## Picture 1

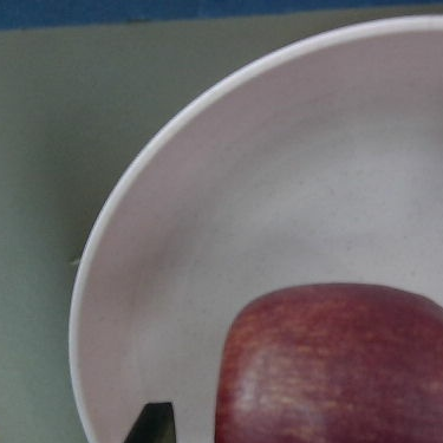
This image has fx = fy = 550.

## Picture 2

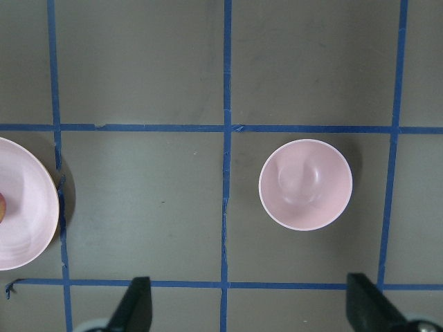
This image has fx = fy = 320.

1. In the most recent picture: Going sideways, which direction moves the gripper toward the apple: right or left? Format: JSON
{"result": "left"}
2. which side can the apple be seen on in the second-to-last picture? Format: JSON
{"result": "right"}
